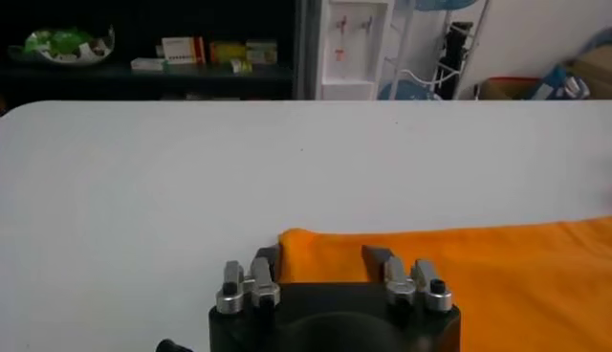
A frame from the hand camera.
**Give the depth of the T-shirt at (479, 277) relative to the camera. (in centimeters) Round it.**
22 centimeters

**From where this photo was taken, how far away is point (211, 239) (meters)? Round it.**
0.24 meters

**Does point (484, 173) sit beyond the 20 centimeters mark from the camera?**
yep

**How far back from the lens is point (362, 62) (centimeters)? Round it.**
139 centimeters

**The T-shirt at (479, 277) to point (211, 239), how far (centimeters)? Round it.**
20 centimeters

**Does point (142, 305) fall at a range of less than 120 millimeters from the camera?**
nope

